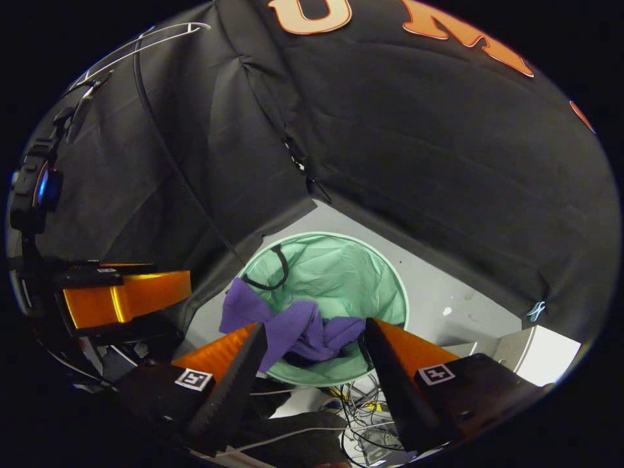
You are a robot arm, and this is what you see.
Relative to the camera, the black booth wall at (444, 162) sits at a depth of 53 centimetres.
Relative to the camera, the point at (240, 113) is deeper than the point at (456, 175) by 16 centimetres.
Of the two, the point at (460, 118) and the point at (469, 171), the one nearest the camera is the point at (460, 118).
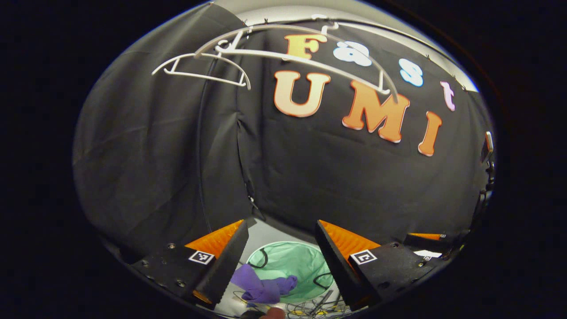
Relative to the camera, the point at (261, 156) sits at a depth of 90 centimetres.
Relative to the camera, the point at (255, 130) is deeper than the point at (172, 95) by 43 centimetres.
